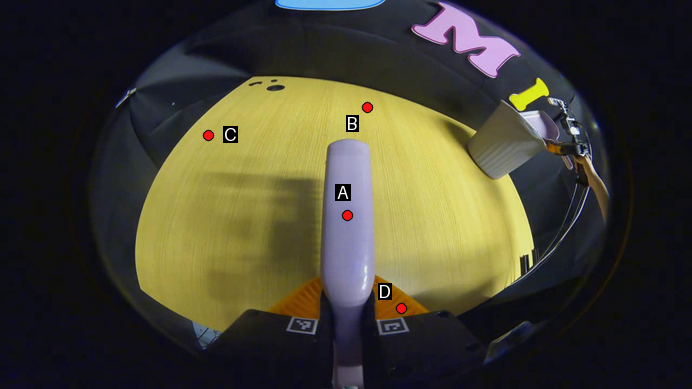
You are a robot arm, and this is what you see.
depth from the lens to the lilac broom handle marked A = 0.118 m
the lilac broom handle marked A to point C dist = 0.373 m
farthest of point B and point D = point B
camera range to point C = 0.263 m
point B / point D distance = 0.500 m
